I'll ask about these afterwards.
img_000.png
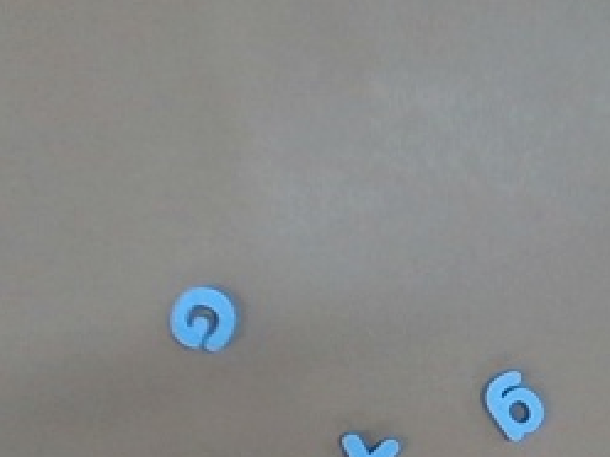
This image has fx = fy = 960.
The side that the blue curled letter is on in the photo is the left.
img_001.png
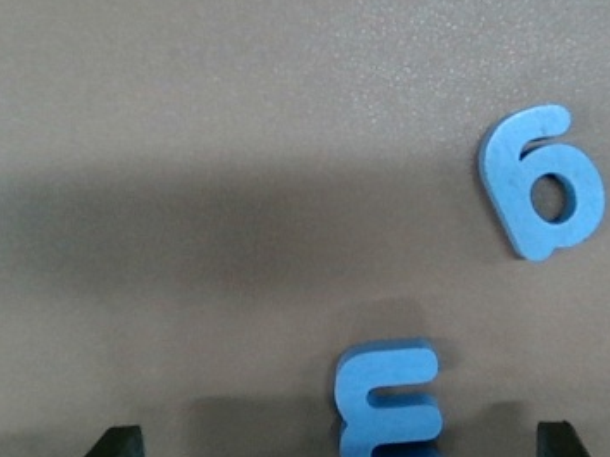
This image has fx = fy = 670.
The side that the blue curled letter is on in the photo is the right.
